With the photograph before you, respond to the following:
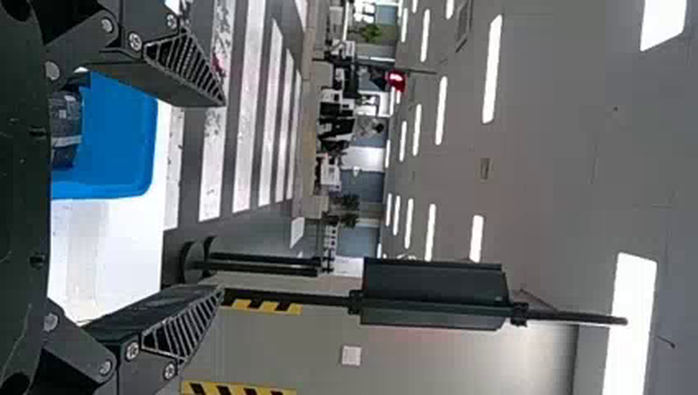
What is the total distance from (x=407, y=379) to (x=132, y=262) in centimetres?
228.0

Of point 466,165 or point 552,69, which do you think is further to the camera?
point 466,165

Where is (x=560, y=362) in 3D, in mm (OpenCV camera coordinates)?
(1421, 1132, 2381)

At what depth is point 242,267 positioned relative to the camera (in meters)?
2.401

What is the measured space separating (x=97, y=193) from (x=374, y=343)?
227.9 centimetres

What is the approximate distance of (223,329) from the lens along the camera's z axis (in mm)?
2335

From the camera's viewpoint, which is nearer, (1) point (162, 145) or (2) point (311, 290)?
(1) point (162, 145)

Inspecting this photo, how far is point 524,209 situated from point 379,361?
192.5 cm

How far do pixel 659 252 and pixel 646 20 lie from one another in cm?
133.1

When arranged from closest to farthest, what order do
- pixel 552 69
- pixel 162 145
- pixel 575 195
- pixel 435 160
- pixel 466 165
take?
1. pixel 162 145
2. pixel 575 195
3. pixel 552 69
4. pixel 466 165
5. pixel 435 160

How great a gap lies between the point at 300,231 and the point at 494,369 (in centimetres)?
545.2

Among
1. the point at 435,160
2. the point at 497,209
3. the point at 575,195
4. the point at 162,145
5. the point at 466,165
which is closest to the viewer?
the point at 162,145

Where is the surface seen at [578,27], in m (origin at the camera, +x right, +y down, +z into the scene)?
(1.713, -1.264, 2.643)

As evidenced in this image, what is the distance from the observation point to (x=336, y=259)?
11.226 metres

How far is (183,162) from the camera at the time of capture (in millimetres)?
2202

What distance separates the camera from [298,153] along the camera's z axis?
6.750 meters

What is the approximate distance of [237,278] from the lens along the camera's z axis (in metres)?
2.569

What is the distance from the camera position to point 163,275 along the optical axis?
81.36 inches

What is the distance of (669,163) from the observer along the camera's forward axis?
1816 mm

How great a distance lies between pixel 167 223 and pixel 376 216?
9.520 m

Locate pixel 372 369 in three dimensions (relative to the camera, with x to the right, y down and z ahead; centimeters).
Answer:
(15.3, 116.0, 236.0)

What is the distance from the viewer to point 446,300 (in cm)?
168.6

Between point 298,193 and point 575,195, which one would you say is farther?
point 298,193
